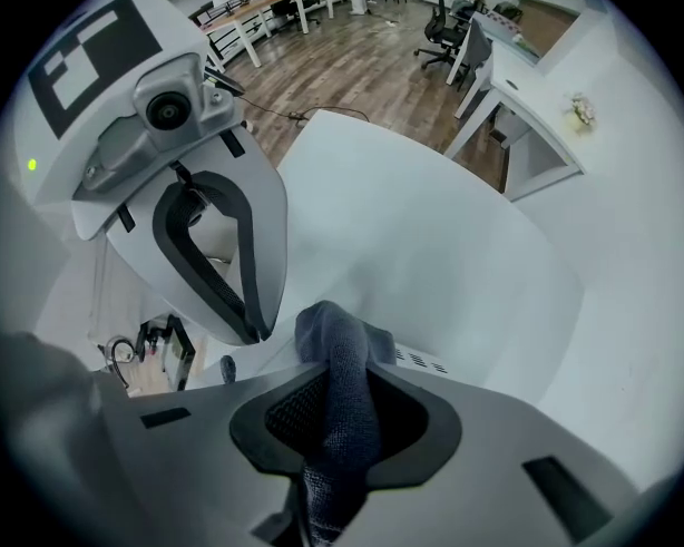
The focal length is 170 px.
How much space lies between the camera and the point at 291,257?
30.7 cm

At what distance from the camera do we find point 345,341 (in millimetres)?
107

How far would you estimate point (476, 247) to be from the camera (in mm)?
285

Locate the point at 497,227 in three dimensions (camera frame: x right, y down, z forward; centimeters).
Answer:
(34.0, -10.4, 28.2)

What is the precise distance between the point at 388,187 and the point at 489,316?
344mm

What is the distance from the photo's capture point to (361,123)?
0.302 metres

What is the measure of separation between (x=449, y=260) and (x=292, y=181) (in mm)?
347

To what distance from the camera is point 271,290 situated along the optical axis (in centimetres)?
9.0

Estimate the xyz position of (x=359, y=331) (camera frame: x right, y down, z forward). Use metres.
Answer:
(0.013, 0.042, 0.118)

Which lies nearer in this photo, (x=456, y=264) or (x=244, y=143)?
(x=244, y=143)

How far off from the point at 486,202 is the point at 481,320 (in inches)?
10.17

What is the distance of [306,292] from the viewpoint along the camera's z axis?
304 mm

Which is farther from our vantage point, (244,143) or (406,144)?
(406,144)

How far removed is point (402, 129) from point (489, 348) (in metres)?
1.410

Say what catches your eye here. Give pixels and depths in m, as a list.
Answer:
- dark blue cloth (344, 365): 0.096 m

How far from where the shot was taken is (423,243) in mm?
293

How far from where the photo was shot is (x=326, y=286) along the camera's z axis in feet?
0.992
